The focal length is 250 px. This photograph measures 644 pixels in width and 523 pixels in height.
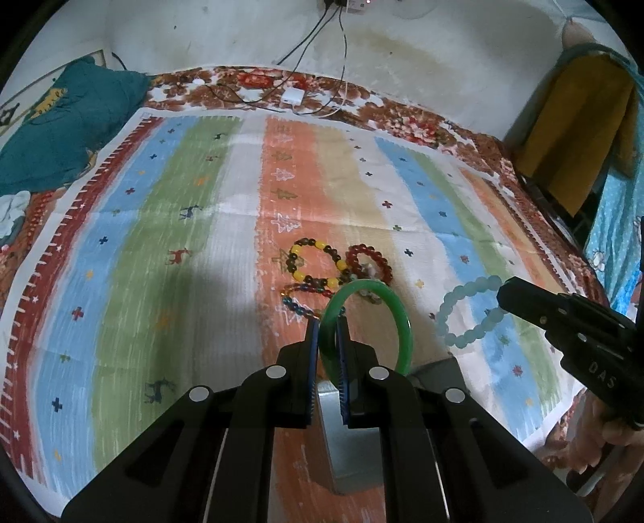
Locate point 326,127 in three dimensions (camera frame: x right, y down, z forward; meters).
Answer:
(0.001, -0.388, 0.618)

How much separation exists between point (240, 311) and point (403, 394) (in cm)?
21.8

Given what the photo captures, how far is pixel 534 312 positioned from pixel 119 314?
14.43 inches

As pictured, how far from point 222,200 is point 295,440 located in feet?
1.087

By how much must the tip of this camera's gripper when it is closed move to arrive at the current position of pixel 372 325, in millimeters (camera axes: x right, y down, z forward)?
(56, 36, 156)

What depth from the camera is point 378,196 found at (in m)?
0.470

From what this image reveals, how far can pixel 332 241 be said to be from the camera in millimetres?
355

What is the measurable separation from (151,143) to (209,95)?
33.8 cm

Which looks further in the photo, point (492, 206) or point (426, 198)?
point (492, 206)

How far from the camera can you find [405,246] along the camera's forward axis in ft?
1.290

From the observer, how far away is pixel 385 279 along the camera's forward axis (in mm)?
337

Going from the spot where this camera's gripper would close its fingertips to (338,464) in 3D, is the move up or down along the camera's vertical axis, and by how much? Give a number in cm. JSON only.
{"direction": "down", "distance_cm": 15.0}

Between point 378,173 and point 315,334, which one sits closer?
point 315,334

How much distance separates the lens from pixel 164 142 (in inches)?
16.10

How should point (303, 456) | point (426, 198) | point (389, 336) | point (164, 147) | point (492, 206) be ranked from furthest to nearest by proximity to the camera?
point (492, 206), point (426, 198), point (164, 147), point (389, 336), point (303, 456)

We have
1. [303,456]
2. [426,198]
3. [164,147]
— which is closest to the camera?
[303,456]

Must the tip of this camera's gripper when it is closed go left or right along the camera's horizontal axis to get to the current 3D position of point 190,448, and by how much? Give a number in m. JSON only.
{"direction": "left", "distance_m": 0.033}

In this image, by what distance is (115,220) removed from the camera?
0.265 meters

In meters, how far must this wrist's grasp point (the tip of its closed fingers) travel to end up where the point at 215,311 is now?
0.162

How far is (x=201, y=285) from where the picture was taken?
0.835ft

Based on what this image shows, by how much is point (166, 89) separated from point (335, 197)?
746 millimetres

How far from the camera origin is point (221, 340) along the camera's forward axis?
22.4cm

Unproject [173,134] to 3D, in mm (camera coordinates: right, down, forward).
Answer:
(-353, -304, 434)

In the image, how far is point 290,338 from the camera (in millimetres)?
248

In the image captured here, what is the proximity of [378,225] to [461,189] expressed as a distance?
421mm

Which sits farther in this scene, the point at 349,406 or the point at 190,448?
the point at 349,406

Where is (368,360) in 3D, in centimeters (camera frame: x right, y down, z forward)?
(1.6, 3.6, 8.7)
